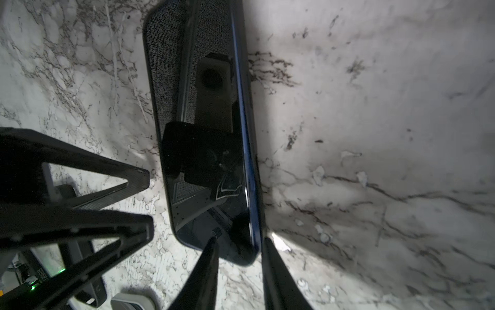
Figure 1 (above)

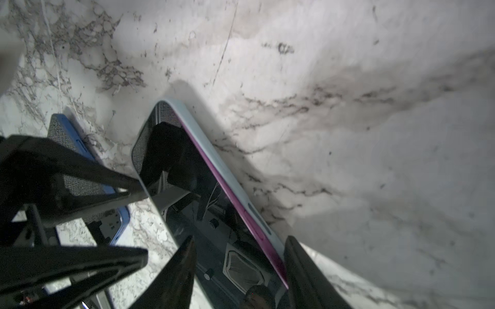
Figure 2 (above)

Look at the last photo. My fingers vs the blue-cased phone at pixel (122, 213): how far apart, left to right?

11.3 centimeters left

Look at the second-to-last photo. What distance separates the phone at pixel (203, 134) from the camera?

Around 10.2 centimeters

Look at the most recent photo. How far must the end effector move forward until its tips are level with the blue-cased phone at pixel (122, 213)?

Around 6.3 centimeters

